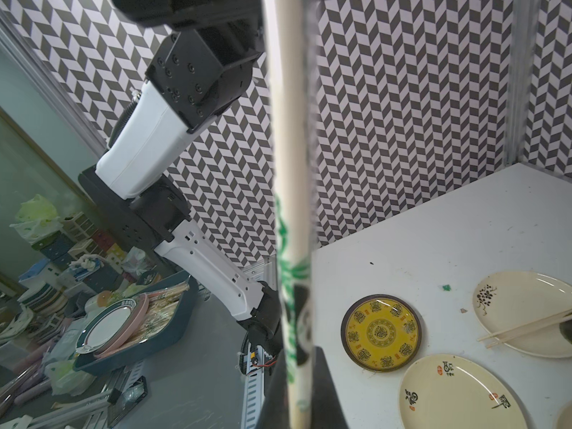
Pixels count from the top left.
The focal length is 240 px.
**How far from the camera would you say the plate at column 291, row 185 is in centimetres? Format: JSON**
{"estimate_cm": 4.3}

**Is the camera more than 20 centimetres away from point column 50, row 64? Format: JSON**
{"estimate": true}

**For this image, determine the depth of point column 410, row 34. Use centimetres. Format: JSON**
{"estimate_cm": 53.3}

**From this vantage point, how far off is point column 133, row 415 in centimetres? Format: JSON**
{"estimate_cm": 53.0}

